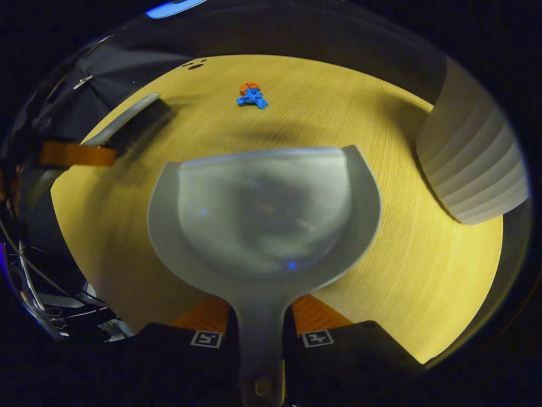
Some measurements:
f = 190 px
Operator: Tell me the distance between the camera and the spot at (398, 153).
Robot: Around 19.9 cm.
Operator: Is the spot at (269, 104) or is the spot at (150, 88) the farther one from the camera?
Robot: The spot at (150, 88).
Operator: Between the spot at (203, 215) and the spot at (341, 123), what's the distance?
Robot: Around 23.1 cm.
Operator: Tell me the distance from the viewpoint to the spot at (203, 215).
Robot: Around 16.8 cm.
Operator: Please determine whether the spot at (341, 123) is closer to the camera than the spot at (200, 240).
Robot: No.
